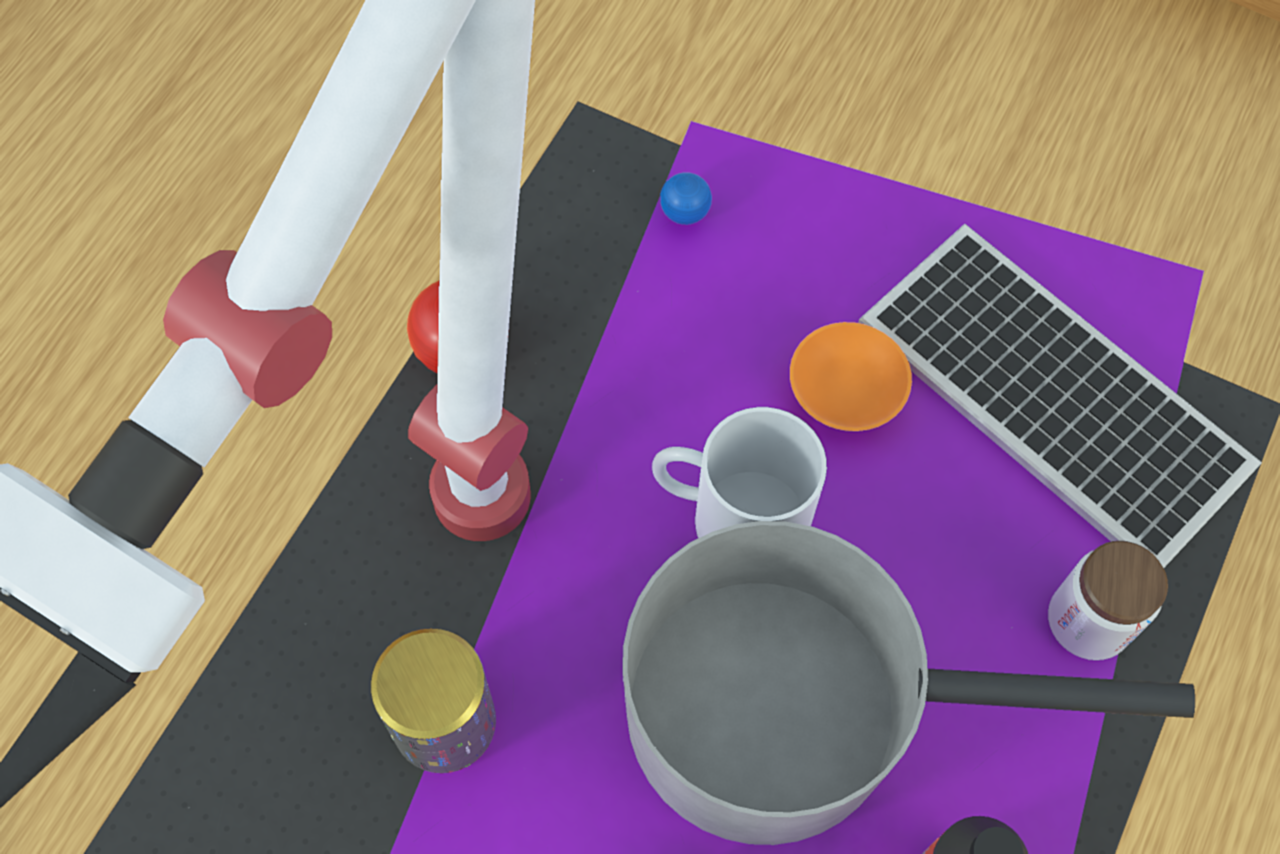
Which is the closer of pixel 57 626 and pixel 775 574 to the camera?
pixel 57 626

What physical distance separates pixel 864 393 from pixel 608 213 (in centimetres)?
26.6

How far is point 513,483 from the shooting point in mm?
1143

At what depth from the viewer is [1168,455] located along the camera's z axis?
1.177m

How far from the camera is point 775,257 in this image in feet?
4.163

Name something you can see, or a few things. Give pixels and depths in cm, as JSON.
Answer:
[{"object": "mug", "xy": [751, 471], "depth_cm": 118.1}, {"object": "can", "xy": [434, 700], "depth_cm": 99.6}]

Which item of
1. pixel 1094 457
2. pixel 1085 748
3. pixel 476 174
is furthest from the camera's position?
pixel 1094 457

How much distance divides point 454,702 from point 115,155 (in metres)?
1.677

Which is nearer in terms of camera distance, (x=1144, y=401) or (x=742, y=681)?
(x=742, y=681)

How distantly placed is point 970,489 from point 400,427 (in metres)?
0.446

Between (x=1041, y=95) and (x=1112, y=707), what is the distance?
168.2 centimetres

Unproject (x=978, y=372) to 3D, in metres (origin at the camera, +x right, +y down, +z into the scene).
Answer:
(0.267, -0.043, 1.206)

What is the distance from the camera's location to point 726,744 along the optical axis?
1.092 metres

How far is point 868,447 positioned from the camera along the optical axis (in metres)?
1.196

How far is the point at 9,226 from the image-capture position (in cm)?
233.7

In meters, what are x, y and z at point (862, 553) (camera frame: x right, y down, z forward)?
(0.151, 0.086, 1.036)

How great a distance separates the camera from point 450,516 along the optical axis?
113.3 centimetres

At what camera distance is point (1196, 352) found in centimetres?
226.5
